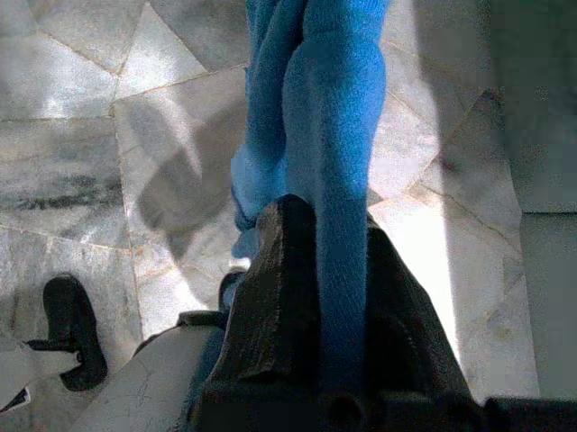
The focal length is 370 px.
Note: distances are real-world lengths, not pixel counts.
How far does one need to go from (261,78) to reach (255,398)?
8.1 centimetres

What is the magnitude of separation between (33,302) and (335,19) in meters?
0.727

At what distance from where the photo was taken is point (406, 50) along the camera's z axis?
25.99 inches

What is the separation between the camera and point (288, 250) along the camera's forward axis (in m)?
0.067

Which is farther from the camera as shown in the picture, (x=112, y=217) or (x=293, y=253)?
(x=112, y=217)

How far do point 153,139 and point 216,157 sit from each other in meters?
0.114

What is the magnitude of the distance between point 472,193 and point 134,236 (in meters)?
0.613

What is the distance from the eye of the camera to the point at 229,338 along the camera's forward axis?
0.062 metres

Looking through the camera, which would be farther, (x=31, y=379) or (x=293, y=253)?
(x=31, y=379)

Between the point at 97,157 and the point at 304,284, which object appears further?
the point at 97,157

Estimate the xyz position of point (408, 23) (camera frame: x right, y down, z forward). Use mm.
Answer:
(218, -341, 662)

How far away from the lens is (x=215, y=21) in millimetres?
635

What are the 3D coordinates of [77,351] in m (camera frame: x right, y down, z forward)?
(-0.352, 0.235, 0.599)

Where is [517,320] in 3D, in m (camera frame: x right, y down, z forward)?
(0.421, 0.205, 0.668)

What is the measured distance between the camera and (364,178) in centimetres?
6.6

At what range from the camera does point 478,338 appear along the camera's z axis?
67.4 centimetres

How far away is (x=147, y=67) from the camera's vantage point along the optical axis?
2.073 feet

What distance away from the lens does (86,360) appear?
1.984ft

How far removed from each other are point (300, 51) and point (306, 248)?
0.046m

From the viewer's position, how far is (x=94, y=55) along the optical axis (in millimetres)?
631

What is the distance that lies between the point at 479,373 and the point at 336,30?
77.1 centimetres
